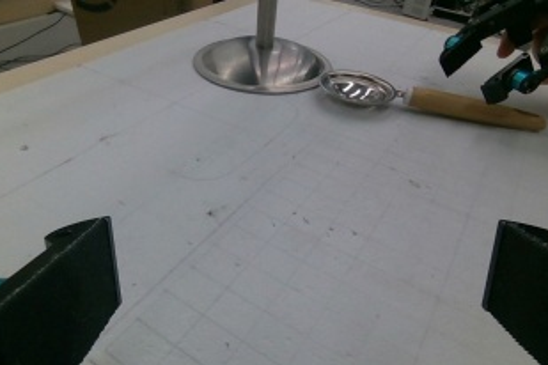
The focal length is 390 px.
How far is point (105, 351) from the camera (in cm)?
16.9
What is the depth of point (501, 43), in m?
0.368
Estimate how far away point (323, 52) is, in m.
0.454
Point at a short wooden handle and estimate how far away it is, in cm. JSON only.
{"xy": [446, 103], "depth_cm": 34.2}
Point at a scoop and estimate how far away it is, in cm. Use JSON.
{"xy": [360, 89], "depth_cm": 36.6}
